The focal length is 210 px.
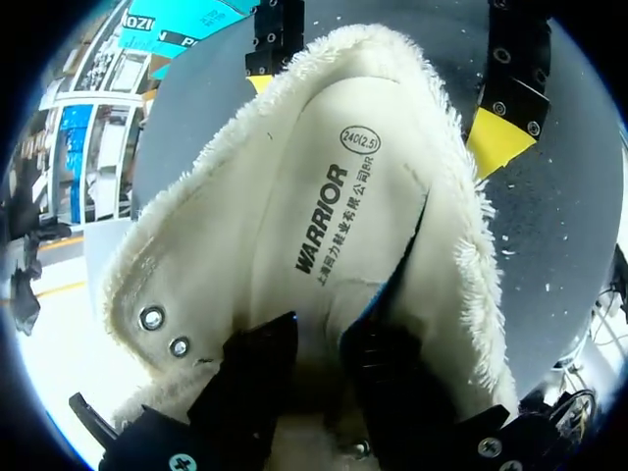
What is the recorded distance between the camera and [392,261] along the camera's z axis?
8.2 centimetres

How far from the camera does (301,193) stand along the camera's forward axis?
9.1cm

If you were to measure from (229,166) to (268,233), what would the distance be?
0.130ft

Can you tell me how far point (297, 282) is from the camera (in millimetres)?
98

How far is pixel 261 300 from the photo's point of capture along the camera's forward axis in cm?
10.1

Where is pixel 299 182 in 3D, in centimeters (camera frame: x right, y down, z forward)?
(-0.9, -2.6, 9.0)

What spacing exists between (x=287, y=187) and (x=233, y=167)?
3.2cm

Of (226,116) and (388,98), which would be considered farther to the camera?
(226,116)

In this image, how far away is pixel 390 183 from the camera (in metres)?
0.08

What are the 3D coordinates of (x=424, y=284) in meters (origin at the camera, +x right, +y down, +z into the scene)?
(0.038, 0.016, 0.067)

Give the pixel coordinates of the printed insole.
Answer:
(323, 215)

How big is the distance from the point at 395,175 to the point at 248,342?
0.09 metres

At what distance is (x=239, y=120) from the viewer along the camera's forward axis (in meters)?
0.06

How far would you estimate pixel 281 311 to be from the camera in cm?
10.2

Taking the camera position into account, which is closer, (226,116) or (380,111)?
(380,111)

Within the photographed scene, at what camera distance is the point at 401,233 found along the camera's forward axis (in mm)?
79

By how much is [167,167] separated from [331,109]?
9.24 inches
